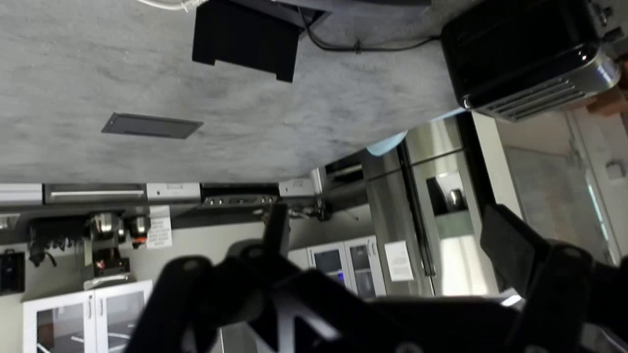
> What depth would a depth sensor at the camera report for the surface at 428,165, in feet? A rough figure will do.
10 ft
> Tell me which of the surface at 419,243 and the surface at 211,202 is more distant from the lens.
The surface at 211,202
> Depth reading at the surface at 136,197, in feet? A rough figure will do.
11 ft
> What's the distance to the surface at 389,88 from the camera position, in feet? A rough figure will do.
4 ft
> What's the length of the vector from the surface at 183,177 to the surface at 419,243, in feet? A rough figure will do.
7 ft
